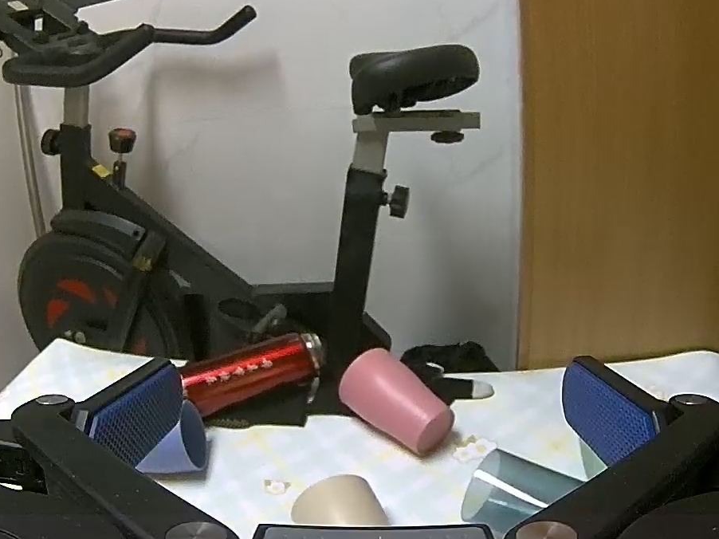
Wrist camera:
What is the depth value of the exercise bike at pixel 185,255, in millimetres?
~1066mm
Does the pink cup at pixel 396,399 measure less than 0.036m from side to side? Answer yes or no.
no
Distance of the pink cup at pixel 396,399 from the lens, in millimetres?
~542mm
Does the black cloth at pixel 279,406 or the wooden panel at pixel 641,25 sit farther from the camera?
the black cloth
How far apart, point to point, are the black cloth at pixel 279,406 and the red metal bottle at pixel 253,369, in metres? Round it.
~0.05m
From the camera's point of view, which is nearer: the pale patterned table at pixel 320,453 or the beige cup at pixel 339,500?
the beige cup
